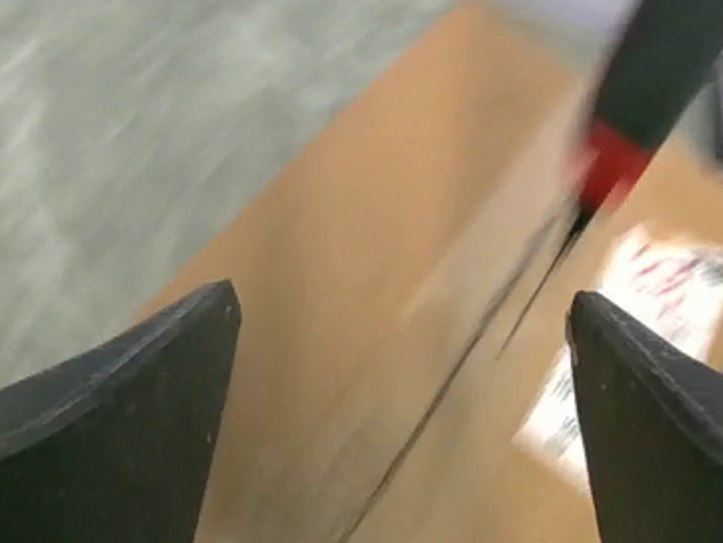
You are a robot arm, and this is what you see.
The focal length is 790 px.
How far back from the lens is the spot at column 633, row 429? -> I'd say 0.102 m.
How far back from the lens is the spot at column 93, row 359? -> I'd say 0.109 m.
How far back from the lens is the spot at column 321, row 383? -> I'd say 0.253 m.
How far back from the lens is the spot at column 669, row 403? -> I'd say 0.088 m.
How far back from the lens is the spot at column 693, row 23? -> I'd say 0.113 m.
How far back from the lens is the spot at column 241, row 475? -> I'd say 0.234 m.
